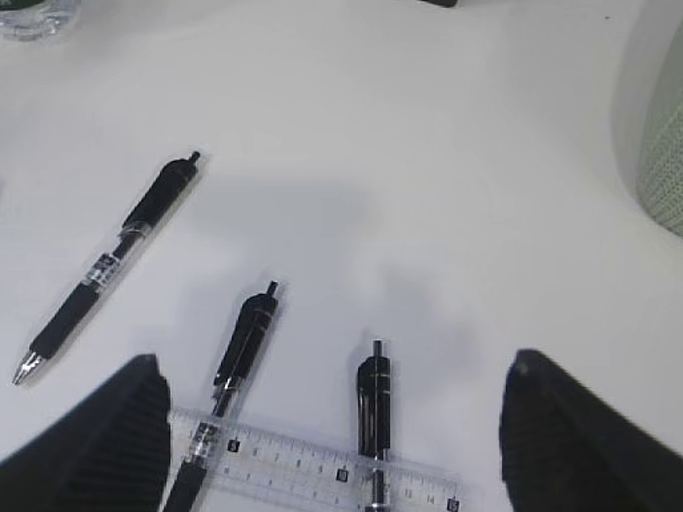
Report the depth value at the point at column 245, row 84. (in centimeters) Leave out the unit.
39.0
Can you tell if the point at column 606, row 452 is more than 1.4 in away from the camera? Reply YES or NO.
YES
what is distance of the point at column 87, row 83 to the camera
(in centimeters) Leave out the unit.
38.2
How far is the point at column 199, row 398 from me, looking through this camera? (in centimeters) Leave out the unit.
31.3
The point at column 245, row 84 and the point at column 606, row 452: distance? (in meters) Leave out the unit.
0.344
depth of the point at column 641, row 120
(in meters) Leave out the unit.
0.398
